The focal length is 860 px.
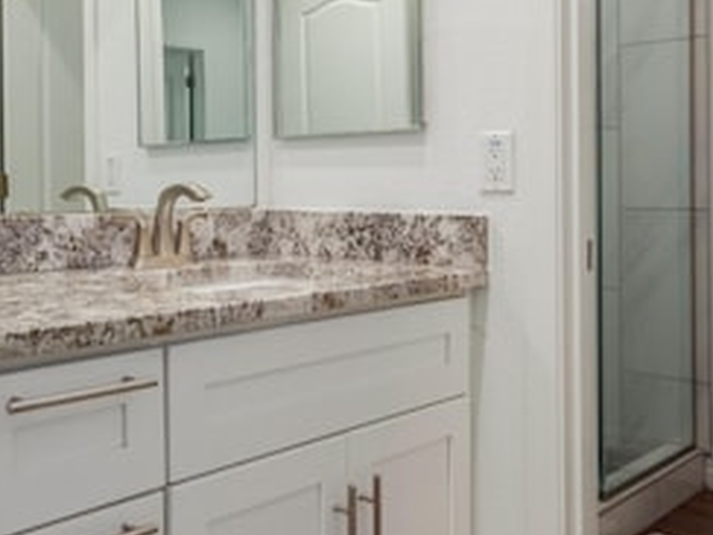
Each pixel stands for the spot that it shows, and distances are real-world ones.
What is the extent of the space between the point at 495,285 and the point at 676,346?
5.12 ft

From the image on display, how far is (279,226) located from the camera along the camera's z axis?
2.03 m

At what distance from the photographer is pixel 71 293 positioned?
1304 millimetres

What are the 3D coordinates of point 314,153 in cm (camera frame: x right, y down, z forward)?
(-11, -27, 200)

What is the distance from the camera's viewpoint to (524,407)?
170cm

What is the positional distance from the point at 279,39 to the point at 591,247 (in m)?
0.85

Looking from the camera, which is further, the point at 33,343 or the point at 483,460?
the point at 483,460

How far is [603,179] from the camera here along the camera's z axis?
8.37 ft

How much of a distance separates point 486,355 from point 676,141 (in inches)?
63.5

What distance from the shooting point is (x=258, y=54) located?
2060mm

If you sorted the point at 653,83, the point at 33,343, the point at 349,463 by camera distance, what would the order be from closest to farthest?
the point at 33,343 < the point at 349,463 < the point at 653,83

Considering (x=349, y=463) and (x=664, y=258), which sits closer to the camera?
(x=349, y=463)

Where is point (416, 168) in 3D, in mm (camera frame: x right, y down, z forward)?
(109, -207, 1809)

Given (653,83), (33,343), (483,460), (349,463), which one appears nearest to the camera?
(33,343)

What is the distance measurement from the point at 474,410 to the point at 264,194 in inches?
27.4

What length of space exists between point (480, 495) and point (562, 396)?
0.26 meters

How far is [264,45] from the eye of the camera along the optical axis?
2.06 meters

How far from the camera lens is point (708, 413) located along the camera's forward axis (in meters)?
3.21

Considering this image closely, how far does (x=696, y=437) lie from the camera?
3.17 meters

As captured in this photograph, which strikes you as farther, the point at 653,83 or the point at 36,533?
the point at 653,83

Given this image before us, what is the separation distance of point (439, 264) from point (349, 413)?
0.43 meters

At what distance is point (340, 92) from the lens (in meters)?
1.92

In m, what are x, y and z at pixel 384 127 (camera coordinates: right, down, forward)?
(0.05, -0.30, 1.84)
